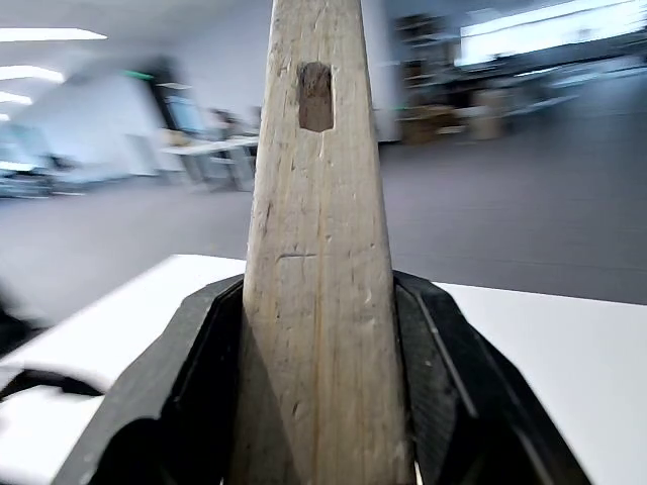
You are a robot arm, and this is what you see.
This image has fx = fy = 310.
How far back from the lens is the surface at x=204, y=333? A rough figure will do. 6 centimeters.
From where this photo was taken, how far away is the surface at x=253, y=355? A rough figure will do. 7 centimeters.
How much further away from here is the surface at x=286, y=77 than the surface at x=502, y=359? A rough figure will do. 5 centimeters.
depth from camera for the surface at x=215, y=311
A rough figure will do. 7 centimeters.
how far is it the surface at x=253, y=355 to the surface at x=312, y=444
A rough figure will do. 2 centimeters.
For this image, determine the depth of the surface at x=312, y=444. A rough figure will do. 6 centimeters.
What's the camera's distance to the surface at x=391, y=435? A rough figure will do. 7 centimeters.
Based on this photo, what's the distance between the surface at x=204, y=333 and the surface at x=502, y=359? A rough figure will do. 6 centimeters.
